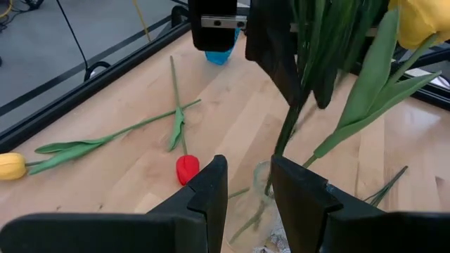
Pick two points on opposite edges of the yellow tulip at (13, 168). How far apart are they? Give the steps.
Physical size ≈ 3.5 cm
Opposite edges: (13, 152), (13, 179)
Size in pixels = 179 - 152 = 27 px
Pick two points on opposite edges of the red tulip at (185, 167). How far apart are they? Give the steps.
Physical size ≈ 3.8 cm
Opposite edges: (177, 176), (196, 157)
Size in pixels = sqrt((196 - 177)^2 + (176 - 157)^2) = 27 px
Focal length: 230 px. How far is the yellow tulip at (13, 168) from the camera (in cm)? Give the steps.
Distance from the camera = focal length * physical size / size in pixels = 230 * 3.5 / 27 = 29.8 cm
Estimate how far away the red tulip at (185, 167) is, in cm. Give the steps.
Distance from the camera = focal length * physical size / size in pixels = 230 * 3.8 / 27 = 32.4 cm
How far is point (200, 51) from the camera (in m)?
0.576
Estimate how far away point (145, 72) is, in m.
0.491
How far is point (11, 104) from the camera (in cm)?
144.9
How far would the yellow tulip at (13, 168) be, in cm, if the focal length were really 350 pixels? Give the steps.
Distance from the camera = focal length * physical size / size in pixels = 350 * 3.5 / 27 = 45.4 cm
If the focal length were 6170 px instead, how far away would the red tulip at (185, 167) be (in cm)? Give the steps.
Distance from the camera = focal length * physical size / size in pixels = 6170 * 3.8 / 27 = 868.4 cm
